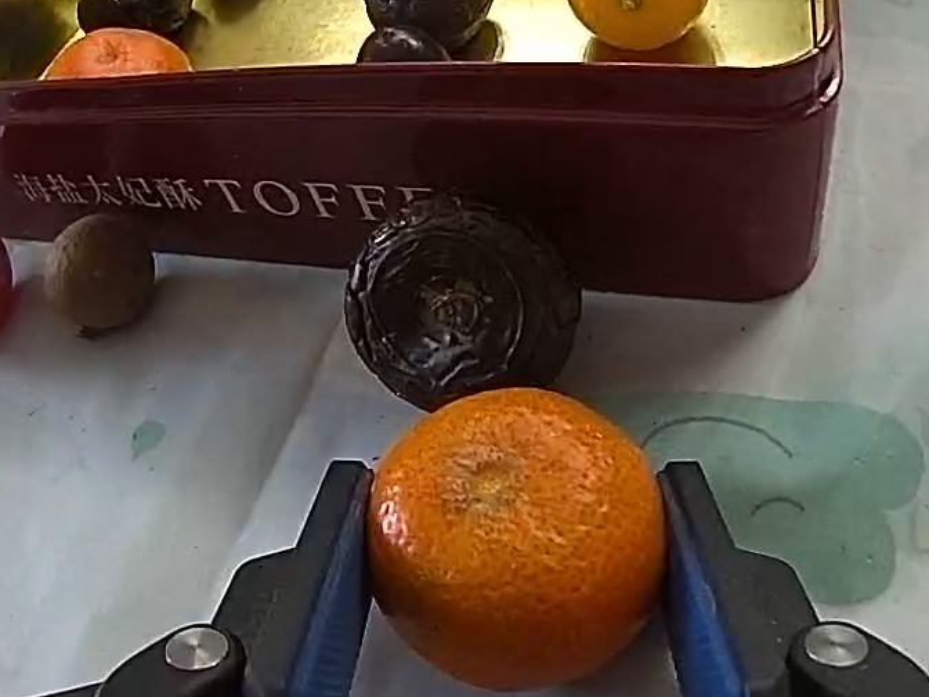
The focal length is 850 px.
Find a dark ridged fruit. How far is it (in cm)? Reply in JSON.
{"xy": [458, 302], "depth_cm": 13.2}
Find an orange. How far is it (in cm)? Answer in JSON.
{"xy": [514, 535], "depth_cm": 9.7}
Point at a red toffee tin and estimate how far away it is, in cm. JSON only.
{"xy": [658, 216], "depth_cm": 13.9}
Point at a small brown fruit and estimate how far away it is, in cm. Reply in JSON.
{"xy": [100, 273], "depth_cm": 16.3}
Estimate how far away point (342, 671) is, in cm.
8.8
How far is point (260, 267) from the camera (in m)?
0.177
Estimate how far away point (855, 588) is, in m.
0.115
